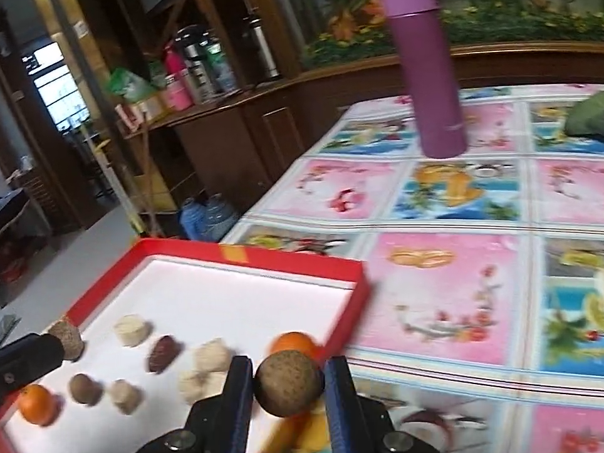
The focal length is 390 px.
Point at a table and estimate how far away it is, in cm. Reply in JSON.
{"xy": [603, 247], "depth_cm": 21.3}
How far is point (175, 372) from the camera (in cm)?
26.0
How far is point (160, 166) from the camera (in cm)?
196.4
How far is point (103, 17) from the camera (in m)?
1.542
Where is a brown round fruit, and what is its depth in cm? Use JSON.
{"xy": [287, 381], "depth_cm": 11.1}
